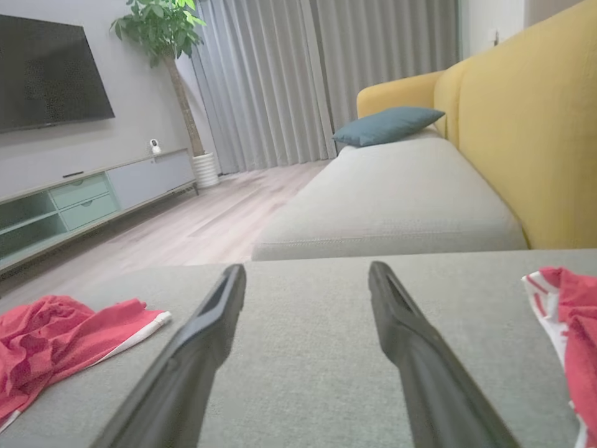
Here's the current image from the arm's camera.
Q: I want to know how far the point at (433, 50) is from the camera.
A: 320.6 cm
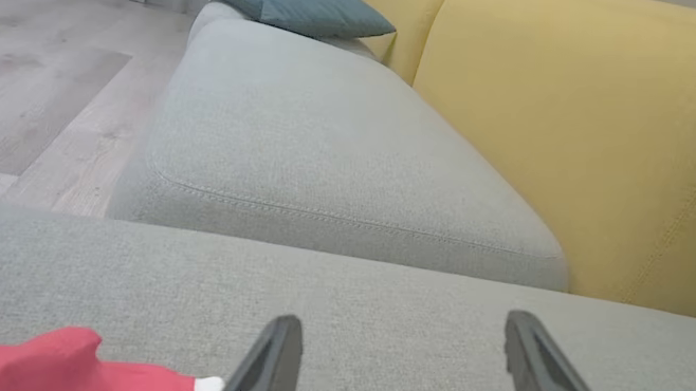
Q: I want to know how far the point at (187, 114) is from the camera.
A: 68.1 cm
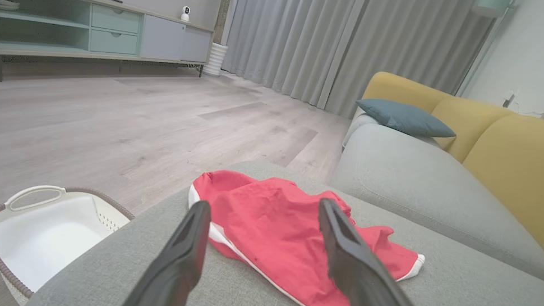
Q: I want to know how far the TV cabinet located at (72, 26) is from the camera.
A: 167.3 cm
